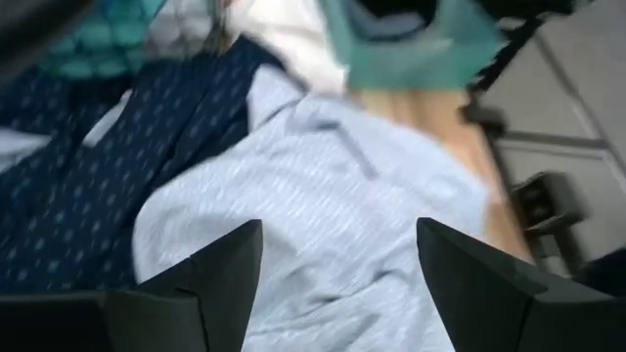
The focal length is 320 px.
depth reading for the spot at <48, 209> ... 202mm.
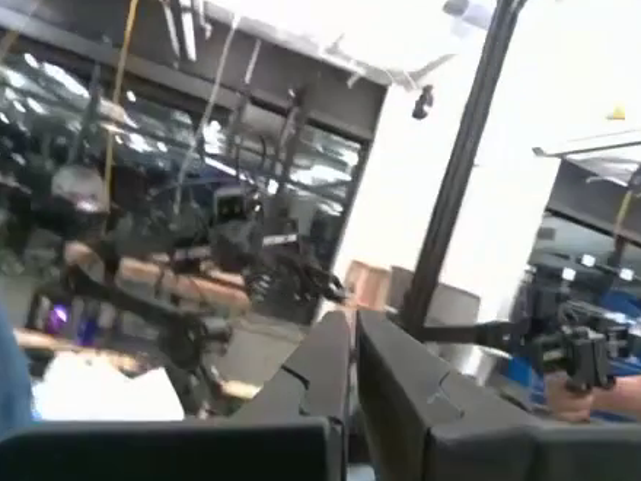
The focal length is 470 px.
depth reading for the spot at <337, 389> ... 67mm.
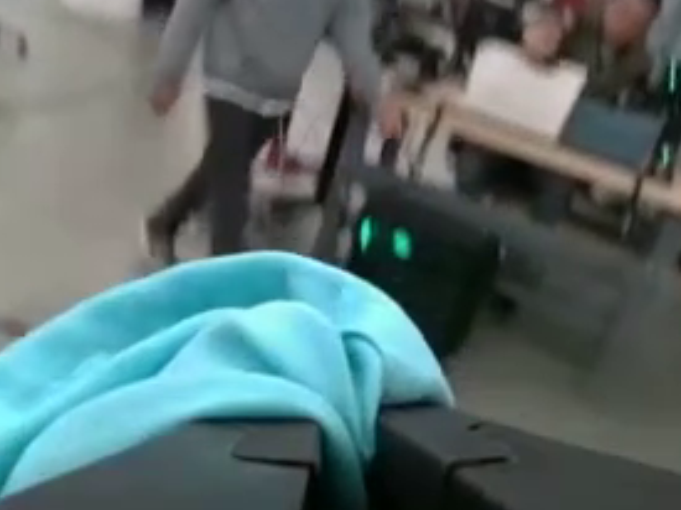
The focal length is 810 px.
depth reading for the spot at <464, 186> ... 3174mm.
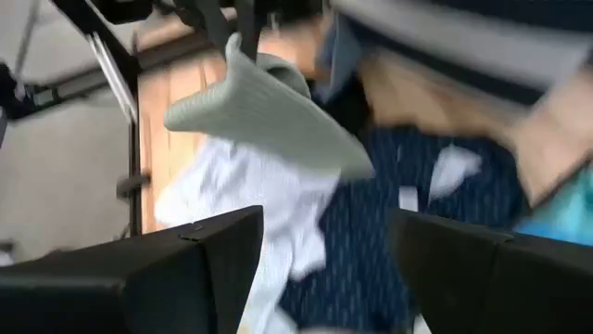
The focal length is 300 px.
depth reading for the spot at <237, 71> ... 179mm.
